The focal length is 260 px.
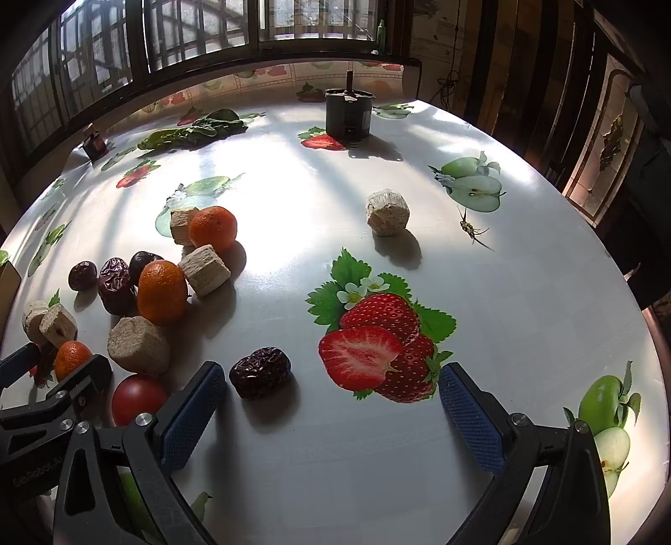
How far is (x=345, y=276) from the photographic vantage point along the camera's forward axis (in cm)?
14.6

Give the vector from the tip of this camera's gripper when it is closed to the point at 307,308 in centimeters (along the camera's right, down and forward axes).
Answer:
(-1.4, -2.6, 0.3)

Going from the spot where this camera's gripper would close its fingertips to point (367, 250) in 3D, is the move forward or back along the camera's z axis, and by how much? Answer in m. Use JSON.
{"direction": "forward", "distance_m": 0.029}

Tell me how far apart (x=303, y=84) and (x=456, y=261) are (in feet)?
1.668

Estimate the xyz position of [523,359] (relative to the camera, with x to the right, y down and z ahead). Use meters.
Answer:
(0.109, 0.039, 0.112)

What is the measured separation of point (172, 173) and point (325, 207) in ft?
0.657

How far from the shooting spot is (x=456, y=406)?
0.291 ft

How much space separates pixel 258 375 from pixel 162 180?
26.0 centimetres

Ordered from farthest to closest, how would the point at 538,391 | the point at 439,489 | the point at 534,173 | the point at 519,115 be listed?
the point at 519,115, the point at 534,173, the point at 538,391, the point at 439,489

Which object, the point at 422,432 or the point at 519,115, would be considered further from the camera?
the point at 519,115

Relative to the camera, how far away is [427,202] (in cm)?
19.5

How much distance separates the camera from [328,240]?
0.163 m

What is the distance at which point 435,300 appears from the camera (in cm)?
13.6

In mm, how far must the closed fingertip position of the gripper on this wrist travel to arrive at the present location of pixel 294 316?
30

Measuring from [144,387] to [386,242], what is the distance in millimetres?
158

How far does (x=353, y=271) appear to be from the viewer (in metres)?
0.148

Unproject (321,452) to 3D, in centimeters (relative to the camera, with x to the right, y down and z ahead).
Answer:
(-0.4, 6.7, 9.1)

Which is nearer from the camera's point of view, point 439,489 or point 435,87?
point 439,489

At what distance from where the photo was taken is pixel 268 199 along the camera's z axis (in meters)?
0.192

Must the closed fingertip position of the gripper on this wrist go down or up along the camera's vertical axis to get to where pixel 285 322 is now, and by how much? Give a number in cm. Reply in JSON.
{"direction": "up", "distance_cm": 2.0}

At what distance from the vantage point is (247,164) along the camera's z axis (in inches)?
9.17

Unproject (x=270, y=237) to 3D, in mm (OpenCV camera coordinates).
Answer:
(-40, -35, 165)

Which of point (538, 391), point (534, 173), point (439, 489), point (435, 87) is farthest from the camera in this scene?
point (435, 87)

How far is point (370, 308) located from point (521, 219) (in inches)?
6.29

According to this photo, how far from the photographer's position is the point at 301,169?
0.223 meters

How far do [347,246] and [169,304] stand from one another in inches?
4.28

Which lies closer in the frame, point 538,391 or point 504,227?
point 538,391
